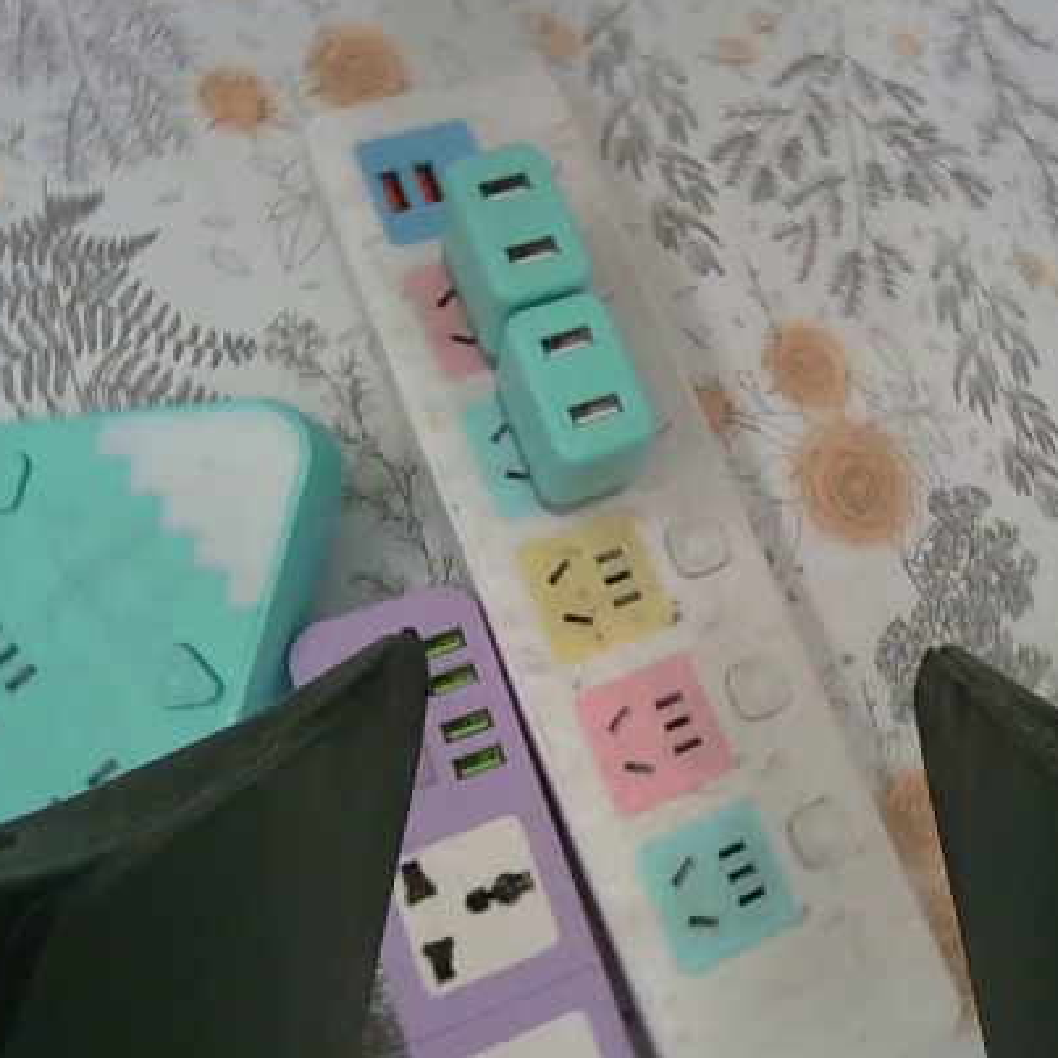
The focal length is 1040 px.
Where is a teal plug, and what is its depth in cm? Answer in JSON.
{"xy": [576, 405], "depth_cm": 23.9}
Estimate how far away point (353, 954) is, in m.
0.12
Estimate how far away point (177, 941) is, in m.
0.08
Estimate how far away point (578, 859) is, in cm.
26.9
